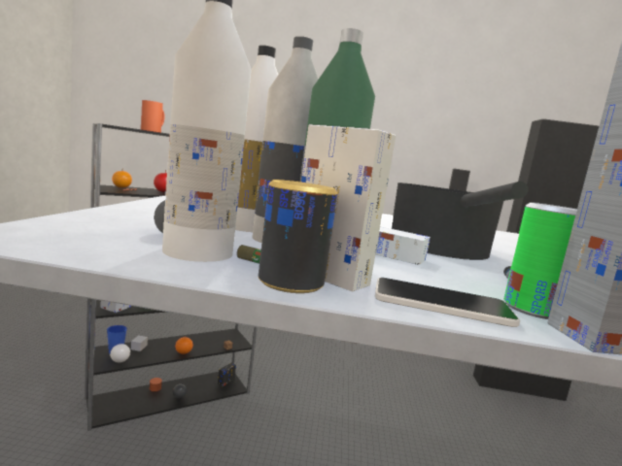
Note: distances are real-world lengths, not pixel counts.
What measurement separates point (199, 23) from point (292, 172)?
0.225 m

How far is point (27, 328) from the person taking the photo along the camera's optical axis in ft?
6.769

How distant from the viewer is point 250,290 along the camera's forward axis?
0.391 meters

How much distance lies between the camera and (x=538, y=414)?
192.3cm

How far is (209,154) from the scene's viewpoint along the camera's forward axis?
0.441 metres

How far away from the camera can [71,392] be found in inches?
63.49

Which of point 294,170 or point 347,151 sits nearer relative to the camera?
point 347,151

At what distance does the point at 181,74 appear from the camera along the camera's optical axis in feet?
1.414

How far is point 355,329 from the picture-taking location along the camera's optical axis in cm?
36.9

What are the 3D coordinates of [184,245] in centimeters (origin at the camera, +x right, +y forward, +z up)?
(-15.0, 45.9, -1.4)

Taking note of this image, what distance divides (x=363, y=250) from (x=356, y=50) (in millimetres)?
274

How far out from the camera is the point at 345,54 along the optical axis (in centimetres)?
51.0

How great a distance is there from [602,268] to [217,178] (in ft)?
1.304

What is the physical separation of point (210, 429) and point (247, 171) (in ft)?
4.110

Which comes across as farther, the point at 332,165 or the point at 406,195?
the point at 406,195

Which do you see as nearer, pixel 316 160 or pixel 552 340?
pixel 552 340

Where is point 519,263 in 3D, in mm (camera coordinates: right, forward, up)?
(236, 440, -35)
